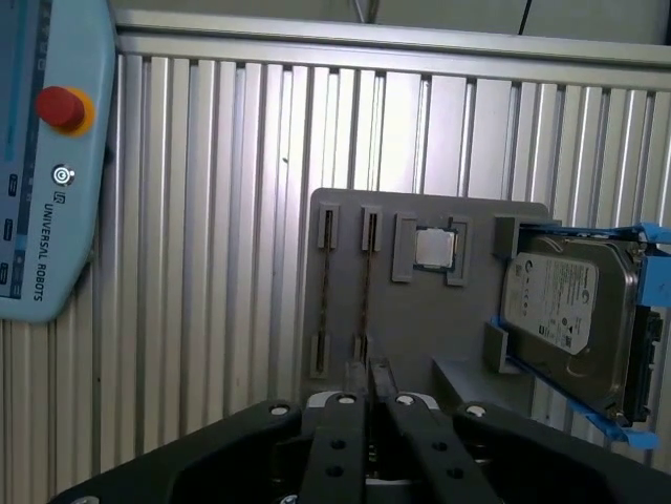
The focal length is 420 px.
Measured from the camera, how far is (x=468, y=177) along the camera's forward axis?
36.1 centimetres

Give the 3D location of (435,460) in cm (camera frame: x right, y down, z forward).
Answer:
(2.0, 4.1, 8.3)

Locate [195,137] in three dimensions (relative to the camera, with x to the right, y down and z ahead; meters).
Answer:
(-0.121, -0.103, 0.356)

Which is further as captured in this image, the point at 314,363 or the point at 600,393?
the point at 314,363

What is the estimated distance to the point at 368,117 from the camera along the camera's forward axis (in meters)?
0.355

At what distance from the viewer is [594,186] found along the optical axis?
36.6cm

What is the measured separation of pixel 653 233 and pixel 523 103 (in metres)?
0.191

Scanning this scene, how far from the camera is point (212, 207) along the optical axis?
0.362 m

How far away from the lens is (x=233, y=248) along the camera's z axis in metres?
0.365

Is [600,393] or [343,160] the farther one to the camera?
[343,160]

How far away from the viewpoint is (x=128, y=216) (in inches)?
14.22

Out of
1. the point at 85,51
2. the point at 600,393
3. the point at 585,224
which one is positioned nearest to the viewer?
the point at 600,393

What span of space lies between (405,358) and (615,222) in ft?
0.734

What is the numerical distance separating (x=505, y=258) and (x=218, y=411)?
0.291 metres

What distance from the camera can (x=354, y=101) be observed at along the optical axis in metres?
0.354

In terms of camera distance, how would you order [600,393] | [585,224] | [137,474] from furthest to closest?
[585,224] > [600,393] > [137,474]

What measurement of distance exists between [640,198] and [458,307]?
0.188 metres

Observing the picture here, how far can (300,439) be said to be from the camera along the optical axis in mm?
104

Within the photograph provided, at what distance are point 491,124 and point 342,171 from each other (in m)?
0.135

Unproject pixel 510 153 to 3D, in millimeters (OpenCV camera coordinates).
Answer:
(152, -90, 360)

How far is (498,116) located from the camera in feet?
1.167

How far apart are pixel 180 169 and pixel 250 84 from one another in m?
0.094

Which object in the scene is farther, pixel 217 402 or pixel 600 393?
pixel 217 402
